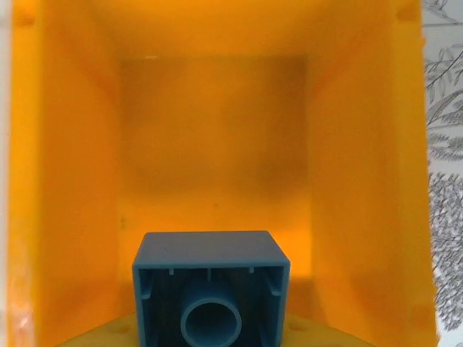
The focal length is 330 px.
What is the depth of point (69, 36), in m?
0.12
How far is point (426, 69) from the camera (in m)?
0.17
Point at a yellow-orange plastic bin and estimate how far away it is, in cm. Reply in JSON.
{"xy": [165, 114], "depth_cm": 17.1}
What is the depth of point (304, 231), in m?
0.17
